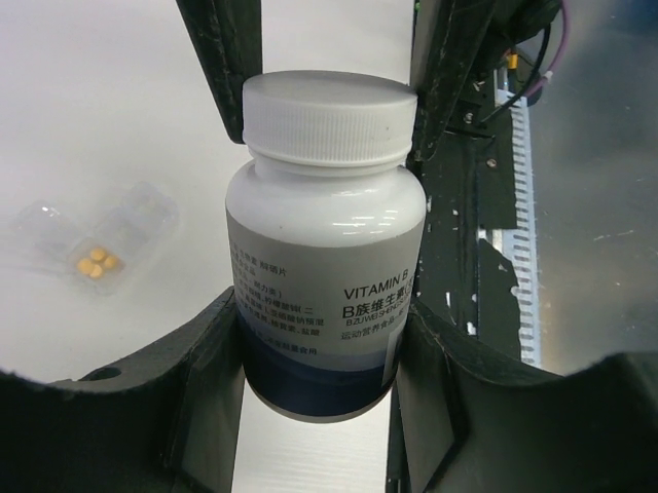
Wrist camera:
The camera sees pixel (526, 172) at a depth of 43.3 cm.
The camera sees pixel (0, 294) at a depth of 29.3 cm.
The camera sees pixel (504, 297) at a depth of 38.3 cm.
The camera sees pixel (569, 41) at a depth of 51.1 cm.
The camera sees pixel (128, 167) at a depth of 34.0 cm.
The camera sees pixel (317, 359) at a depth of 10.1 cm.
